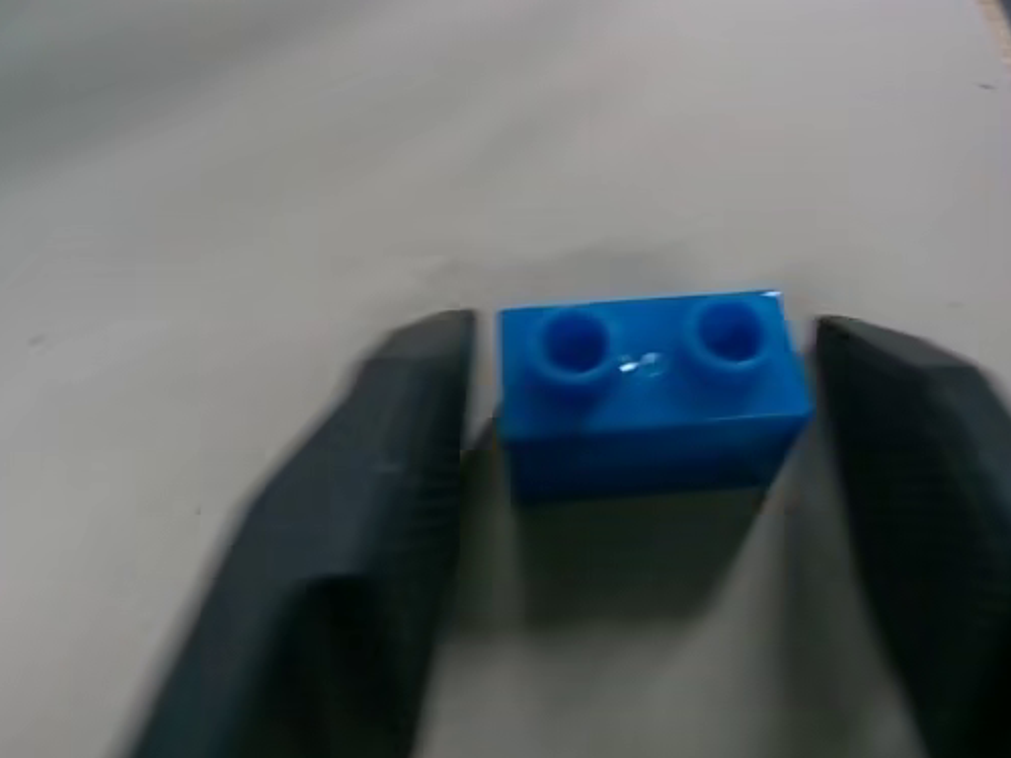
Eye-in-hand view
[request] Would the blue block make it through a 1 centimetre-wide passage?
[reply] Nope.
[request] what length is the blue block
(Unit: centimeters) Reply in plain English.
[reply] I'd guess 3 centimetres.
